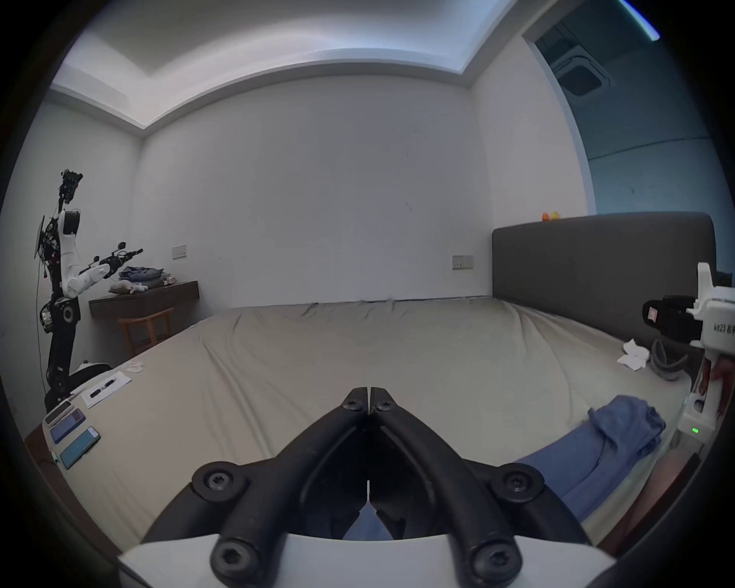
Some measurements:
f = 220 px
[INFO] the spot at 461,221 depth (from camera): 1.41 m
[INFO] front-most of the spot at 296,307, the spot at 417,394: the spot at 417,394
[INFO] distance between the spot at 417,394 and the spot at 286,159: 1.56 m
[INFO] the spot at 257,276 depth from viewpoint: 1.38 m
